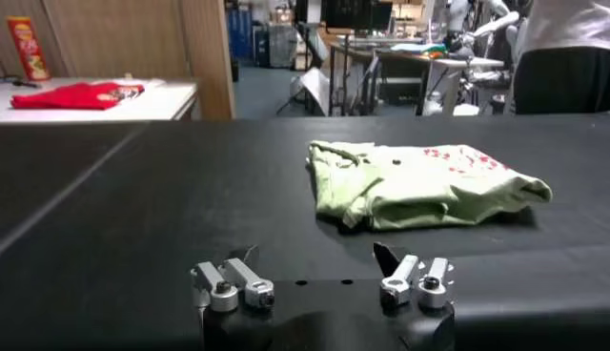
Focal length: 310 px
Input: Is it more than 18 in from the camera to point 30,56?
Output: Yes
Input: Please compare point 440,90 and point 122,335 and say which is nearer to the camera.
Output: Point 122,335
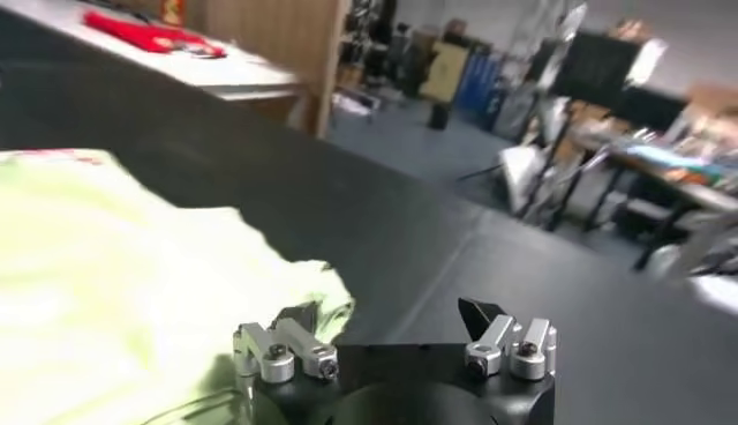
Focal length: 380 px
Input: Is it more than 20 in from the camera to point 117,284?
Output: No
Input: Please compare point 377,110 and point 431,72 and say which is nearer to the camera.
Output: Point 377,110
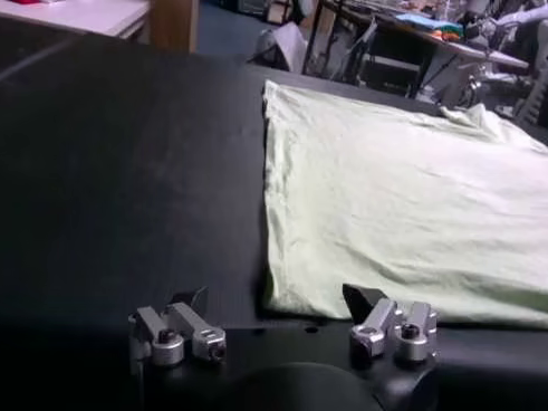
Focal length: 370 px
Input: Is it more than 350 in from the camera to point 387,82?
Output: No
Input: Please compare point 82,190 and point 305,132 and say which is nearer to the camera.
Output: Point 82,190
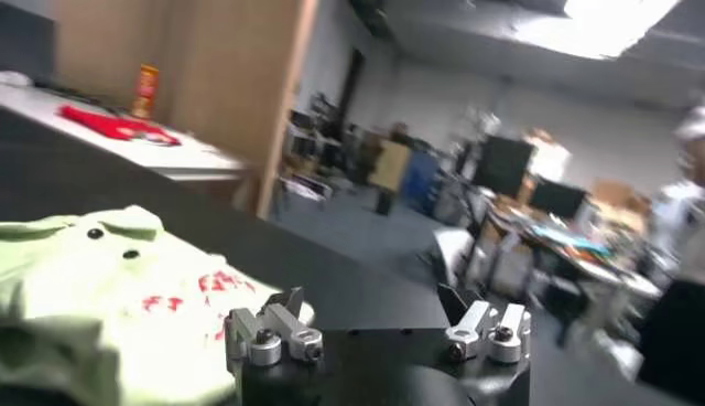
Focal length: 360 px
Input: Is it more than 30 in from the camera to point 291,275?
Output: No
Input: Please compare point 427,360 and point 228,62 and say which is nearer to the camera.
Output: Point 427,360
